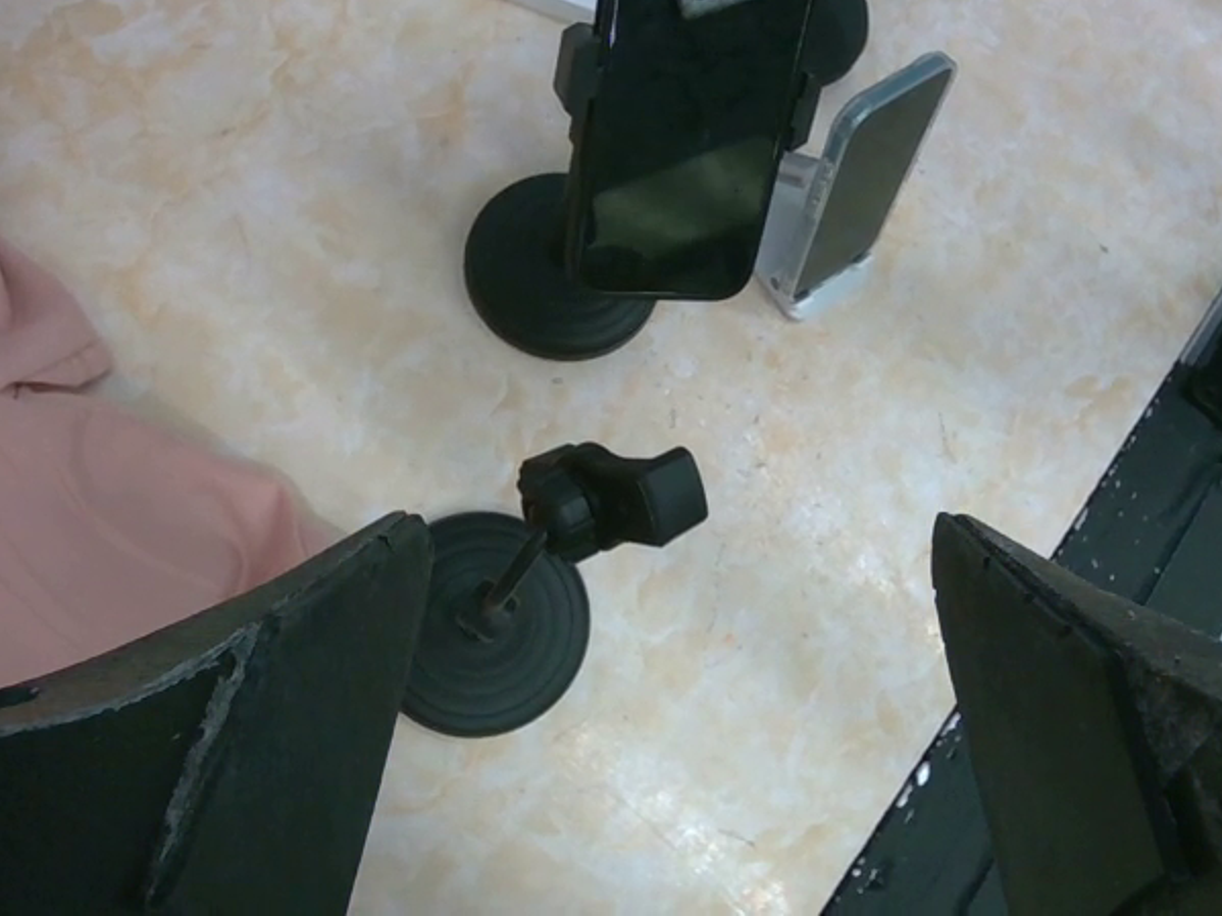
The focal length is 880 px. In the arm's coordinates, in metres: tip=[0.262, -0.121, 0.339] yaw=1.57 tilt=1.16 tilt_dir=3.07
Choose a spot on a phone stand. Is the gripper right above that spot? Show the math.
Phone stand: pixel (500, 649)
Going straight down, the gripper lands at: (576, 635)
Error right in the picture ≈ -0.038 m
Error up in the picture ≈ -0.007 m
Picture right, in the arm's axes = (cos(yaw), sin(yaw)) = (cos(1.57), sin(1.57)) = (0.001, 1.000)
Picture up, in the arm's axes = (-sin(yaw), cos(yaw)) = (-1.000, 0.001)
Move = error right × picture right + error up × picture up = -0.038 × (0.001, 1.000) + (-0.007) × (-1.000, 0.001) = (0.007, -0.038) m
Target = tip + move = (0.262, -0.121) + (0.007, -0.038) = (0.269, -0.159) m
Distance to move = √(0.007² + (-0.038)²) = 0.039 m
Lined up (within 0.02 m)? 0.039 ≥ 0.02, so no
